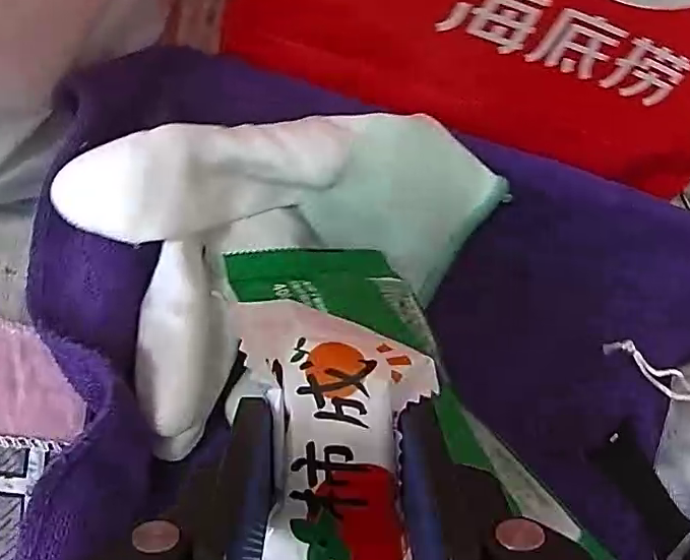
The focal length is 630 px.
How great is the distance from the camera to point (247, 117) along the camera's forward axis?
7.91 inches

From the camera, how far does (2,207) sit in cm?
19.2

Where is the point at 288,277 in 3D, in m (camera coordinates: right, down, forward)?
(-0.015, 0.000, 0.170)

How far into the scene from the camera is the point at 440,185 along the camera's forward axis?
0.211 metres

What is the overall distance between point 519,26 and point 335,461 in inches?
5.95

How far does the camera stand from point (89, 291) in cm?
15.5

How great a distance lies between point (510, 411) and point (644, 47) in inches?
5.51

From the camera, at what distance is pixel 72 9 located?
0.486 ft

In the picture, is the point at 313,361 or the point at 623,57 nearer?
the point at 313,361

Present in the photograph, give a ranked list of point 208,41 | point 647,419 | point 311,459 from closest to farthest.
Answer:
1. point 311,459
2. point 208,41
3. point 647,419

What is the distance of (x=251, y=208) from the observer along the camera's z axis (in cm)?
17.7

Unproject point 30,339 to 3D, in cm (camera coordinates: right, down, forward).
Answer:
(-9.8, 1.9, 17.8)

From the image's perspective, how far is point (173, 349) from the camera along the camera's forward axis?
6.22 inches

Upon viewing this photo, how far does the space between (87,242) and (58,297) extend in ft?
0.058

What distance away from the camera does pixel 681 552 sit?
21.3 centimetres

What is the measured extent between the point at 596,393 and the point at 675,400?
0.035 metres

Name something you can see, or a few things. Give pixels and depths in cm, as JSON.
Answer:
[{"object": "green-and-white pack", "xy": [324, 280], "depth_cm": 17.4}, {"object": "purple towel", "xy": [599, 305], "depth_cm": 25.5}, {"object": "small white snack packet", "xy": [334, 468], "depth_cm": 11.3}, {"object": "white sock", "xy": [202, 173], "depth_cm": 16.3}, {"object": "mint-green cloth", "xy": [416, 183], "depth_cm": 20.5}]

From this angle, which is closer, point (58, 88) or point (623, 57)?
point (58, 88)
